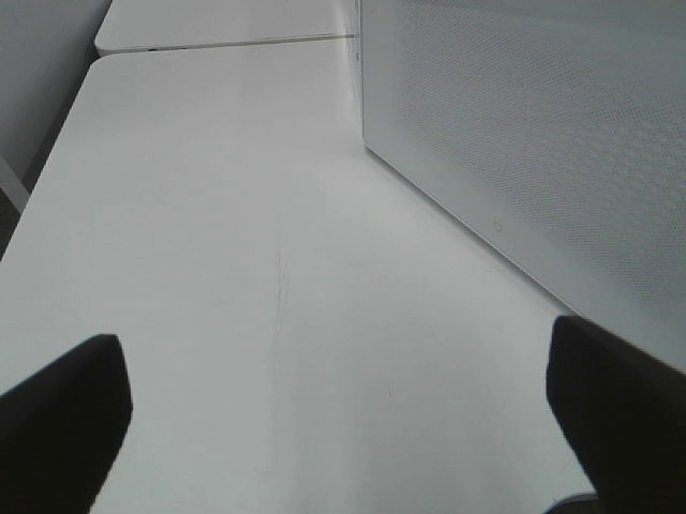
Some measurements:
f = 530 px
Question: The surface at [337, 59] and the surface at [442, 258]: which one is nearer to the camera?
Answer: the surface at [442, 258]

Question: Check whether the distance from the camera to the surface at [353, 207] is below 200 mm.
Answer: no

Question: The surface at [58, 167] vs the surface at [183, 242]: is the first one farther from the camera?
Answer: yes

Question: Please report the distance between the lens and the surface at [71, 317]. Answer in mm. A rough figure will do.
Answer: 446 mm

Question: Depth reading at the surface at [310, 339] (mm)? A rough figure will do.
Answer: 419 mm

